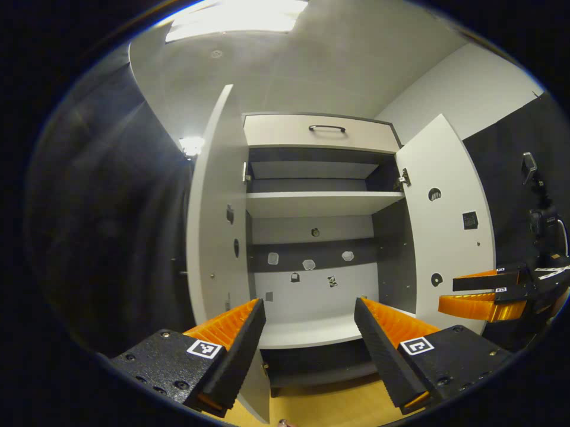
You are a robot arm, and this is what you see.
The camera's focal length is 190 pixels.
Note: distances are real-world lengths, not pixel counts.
Operator: How far is the point at [237, 146] to the point at [335, 228]? Tell me briefly.
Robot: It's about 0.534 m.
Operator: From this vantage point, how far off is the point at [310, 76]? Tell me briefly.
Robot: Maybe 1.412 m.
Operator: From where the camera is, is the point at [363, 106] the more distant one compared to the point at [406, 234]? Answer yes or no.
Robot: yes
Operator: Judging from the image, how far is the point at [406, 234] from the point at [363, 106]? Tell me briefly.
Robot: It's about 2.072 m.
